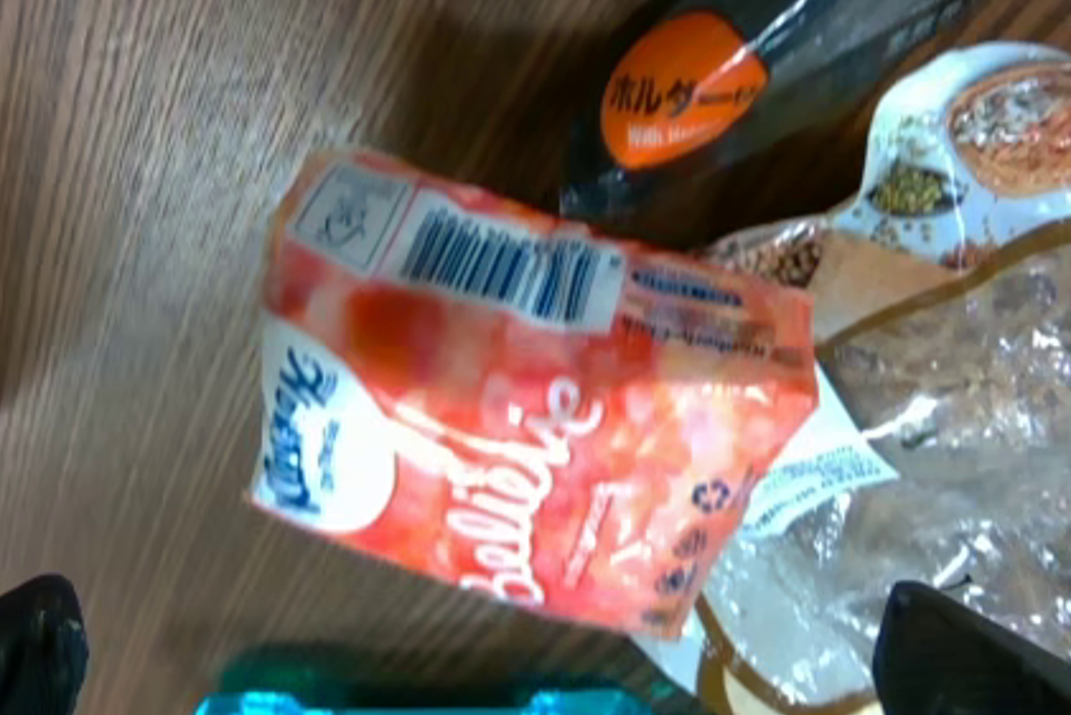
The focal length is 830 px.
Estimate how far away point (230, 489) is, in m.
0.196
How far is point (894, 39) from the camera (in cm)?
9.6
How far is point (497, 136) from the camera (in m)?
0.139
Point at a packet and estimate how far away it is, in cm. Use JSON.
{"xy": [543, 382], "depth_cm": 10.0}
